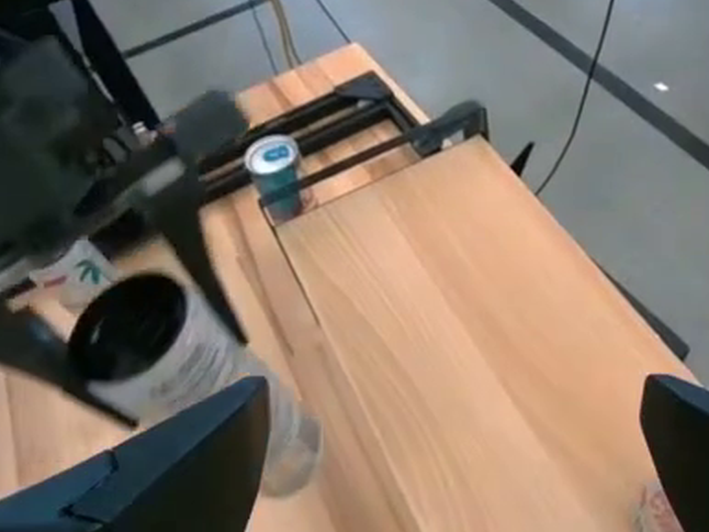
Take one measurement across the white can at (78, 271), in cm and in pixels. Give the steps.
Physical size ≈ 4.8 cm
Opposite edges: (57, 290), (100, 253)
Size in pixels = √((100 - 57)² + (290 - 253)²) = 57 px
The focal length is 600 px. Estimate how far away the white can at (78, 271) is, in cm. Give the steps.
Depth = focal length × physical size / size in pixels = 600 × 4.8 / 57 = 50.5 cm
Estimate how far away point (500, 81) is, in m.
2.08
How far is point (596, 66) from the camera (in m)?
2.06
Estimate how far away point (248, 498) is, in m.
0.10
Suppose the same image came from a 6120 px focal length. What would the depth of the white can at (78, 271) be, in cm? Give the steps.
Depth = focal length × physical size / size in pixels = 6120 × 4.8 / 57 = 515.4 cm
